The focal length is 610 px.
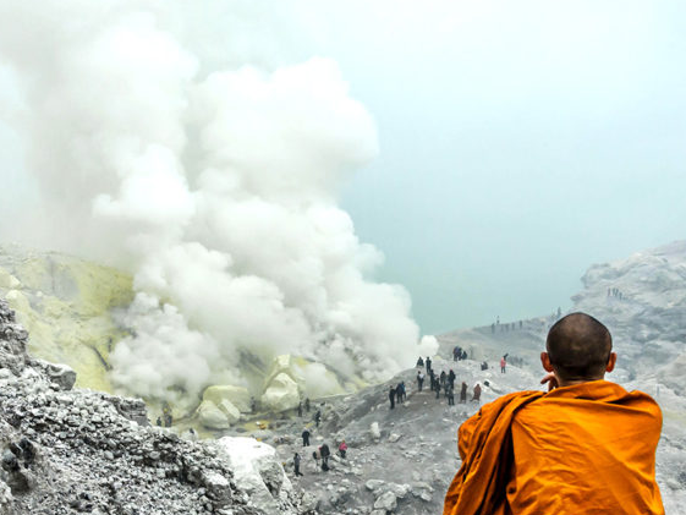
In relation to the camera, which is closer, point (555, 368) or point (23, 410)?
point (555, 368)

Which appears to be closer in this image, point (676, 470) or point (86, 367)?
point (676, 470)

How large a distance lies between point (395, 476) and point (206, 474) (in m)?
16.2

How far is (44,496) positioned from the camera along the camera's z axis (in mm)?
6519

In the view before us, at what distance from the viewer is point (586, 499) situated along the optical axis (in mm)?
3847

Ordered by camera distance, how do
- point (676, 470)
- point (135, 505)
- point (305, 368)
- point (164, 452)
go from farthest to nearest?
point (305, 368), point (676, 470), point (164, 452), point (135, 505)

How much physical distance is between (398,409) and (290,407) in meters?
14.0

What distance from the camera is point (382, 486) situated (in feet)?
71.9

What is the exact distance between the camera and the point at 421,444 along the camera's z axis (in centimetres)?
2688

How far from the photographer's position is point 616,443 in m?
3.90

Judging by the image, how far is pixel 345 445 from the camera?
28.4 metres

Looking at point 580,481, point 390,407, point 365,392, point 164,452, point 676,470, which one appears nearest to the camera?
point 580,481

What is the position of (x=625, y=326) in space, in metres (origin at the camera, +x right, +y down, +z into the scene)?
(36.17, 8.85, 76.71)

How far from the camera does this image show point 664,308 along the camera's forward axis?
3008 inches

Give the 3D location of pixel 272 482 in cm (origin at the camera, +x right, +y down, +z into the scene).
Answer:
(-132, 424, 1145)

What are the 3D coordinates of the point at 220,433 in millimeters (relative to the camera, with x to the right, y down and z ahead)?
(-7923, 11558, 39992)

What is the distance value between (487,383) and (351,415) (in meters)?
7.90

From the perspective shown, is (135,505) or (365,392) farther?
(365,392)

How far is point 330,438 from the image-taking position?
101 feet

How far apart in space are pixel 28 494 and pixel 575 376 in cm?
552

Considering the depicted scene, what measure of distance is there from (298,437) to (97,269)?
2695 cm

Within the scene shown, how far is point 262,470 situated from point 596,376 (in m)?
8.65

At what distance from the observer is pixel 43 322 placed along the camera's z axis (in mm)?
43083
